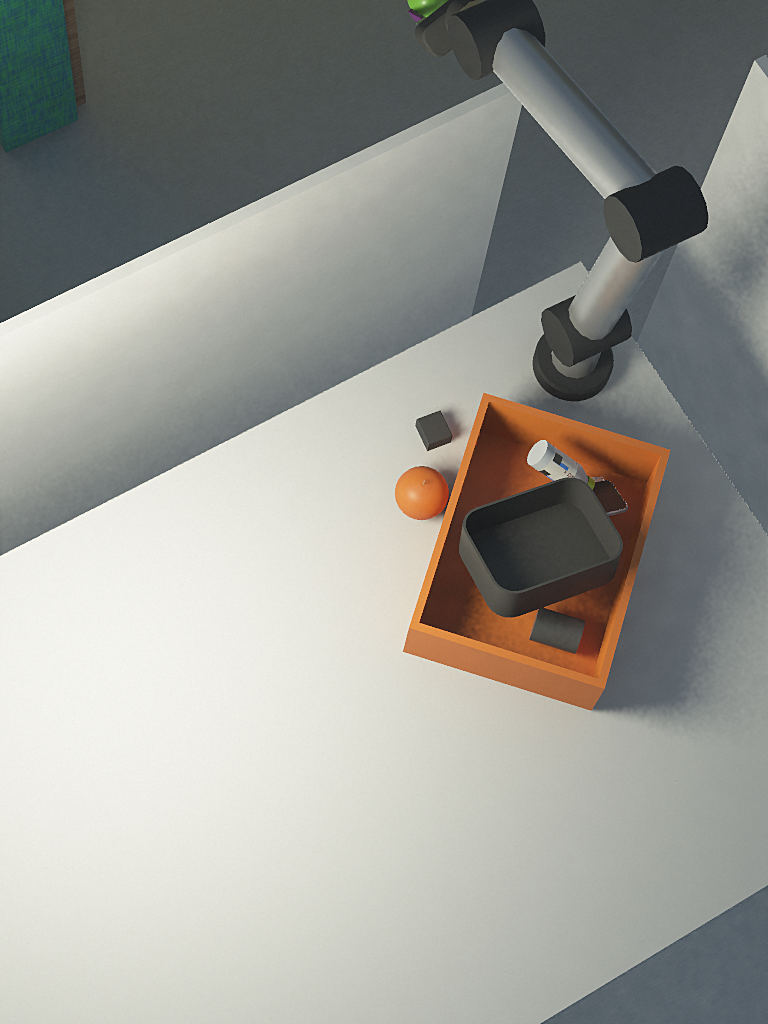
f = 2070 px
I want to know how far the surface at (540,1) is from the bottle @ (556,463). (Unit: meters) Use a full sentence.
Answer:
As the crow flies, the surface at (540,1) to the bottle @ (556,463) is 1.9 m.
what is distance of the block @ (433,430) to the camera
(Unit: meters) Use a full sentence.
Answer:
The distance from the camera to the block @ (433,430) is 3.3 m.
Depth reading at the bottle @ (556,463) (meters)? Use a full sentence.
Answer:
The estimated depth of the bottle @ (556,463) from the camera is 3.1 m.
Find the depth of the bin @ (539,547). (Unit: meters) Use a full sentence.
Answer:
The depth of the bin @ (539,547) is 3.1 m.
How far would I have to move to get from the block @ (433,430) to the bin @ (539,547) in a straight line (meters)? Use a full sentence.
Answer:
From the block @ (433,430) to the bin @ (539,547) it is 0.3 m.
Range to the surface at (499,534) (meters)? Use a full sentence.
Answer:
Relative to the camera, the surface at (499,534) sits at a depth of 3.1 m.
